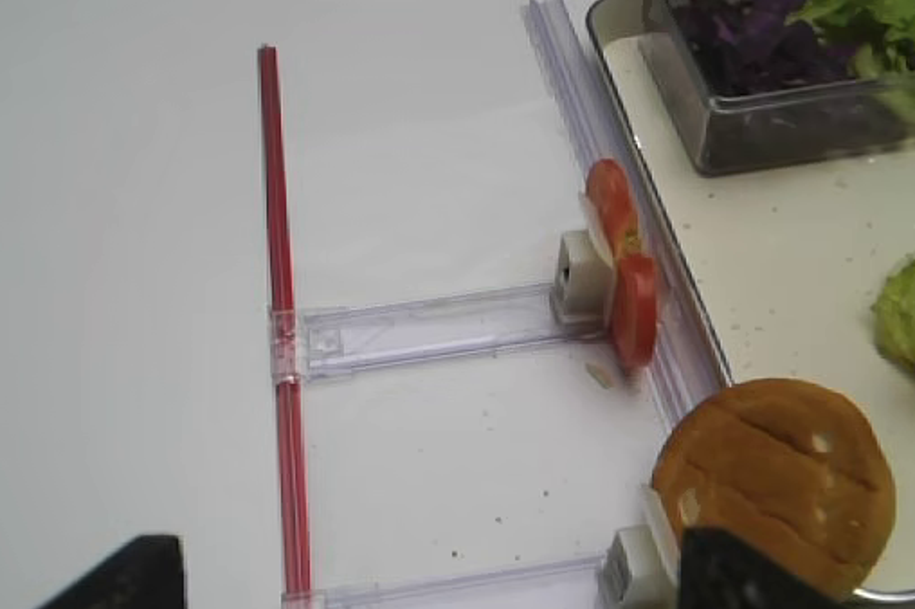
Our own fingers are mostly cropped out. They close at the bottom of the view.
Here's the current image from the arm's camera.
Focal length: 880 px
How long is a straight line from the fingertips to the tomato slice at (636, 303)? Use cm. Number only. 24.8
Is the red strip to your left, gripper-wise? yep
how far forward along the tool axis is the red strip relative to the finger tips
Use cm. Number only. 26.0
